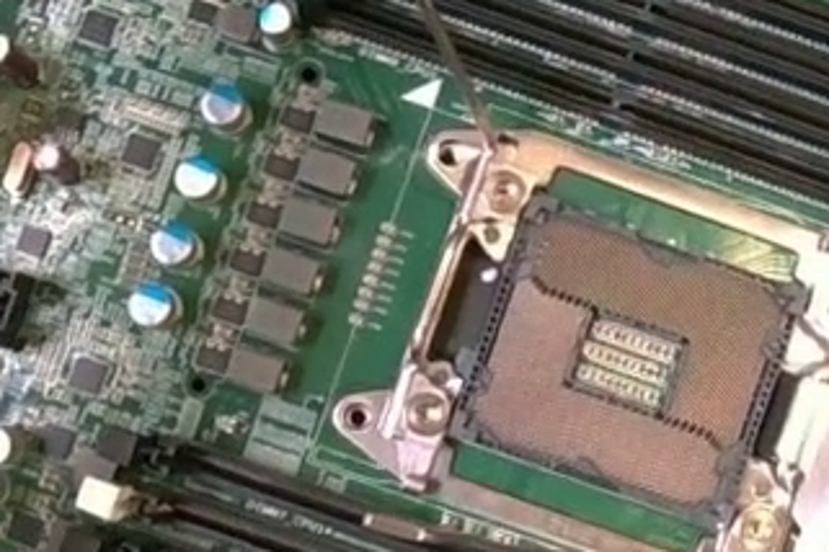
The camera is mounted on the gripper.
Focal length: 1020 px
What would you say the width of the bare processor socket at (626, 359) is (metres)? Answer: To fit around the bare processor socket at (626, 359), the fingers should spread 0.057 metres.
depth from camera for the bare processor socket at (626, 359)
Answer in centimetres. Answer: From where the picture was taken, the bare processor socket at (626, 359) is about 20.5 centimetres away.
